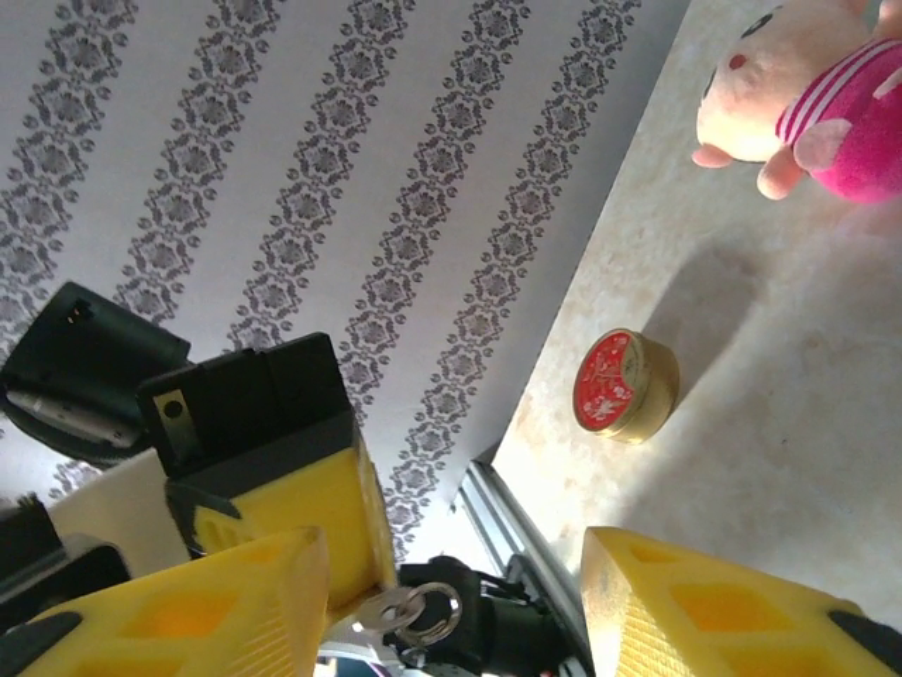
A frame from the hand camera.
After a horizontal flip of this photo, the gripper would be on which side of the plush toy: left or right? right
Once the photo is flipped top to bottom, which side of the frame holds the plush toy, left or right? right
